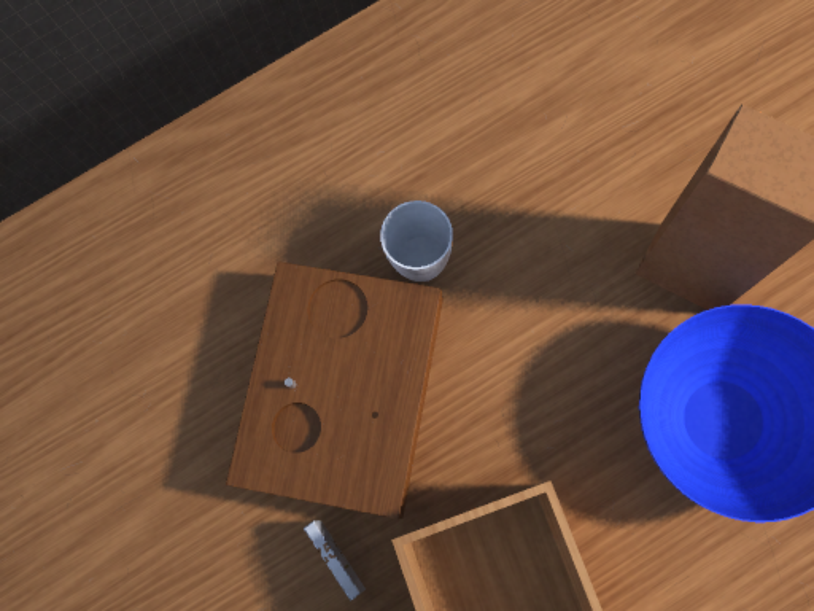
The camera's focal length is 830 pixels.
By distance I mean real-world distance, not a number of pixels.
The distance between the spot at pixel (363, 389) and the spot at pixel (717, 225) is 249 mm.
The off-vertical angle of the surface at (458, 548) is 90 degrees.
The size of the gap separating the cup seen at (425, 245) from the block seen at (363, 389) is 5 mm.
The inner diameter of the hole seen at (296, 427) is 34 mm.
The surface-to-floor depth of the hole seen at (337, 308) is 4 mm.
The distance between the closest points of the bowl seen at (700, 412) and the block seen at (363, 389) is 141 mm.
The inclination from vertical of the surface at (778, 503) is 28 degrees.
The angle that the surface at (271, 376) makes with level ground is 0 degrees.
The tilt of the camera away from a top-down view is 14 degrees.
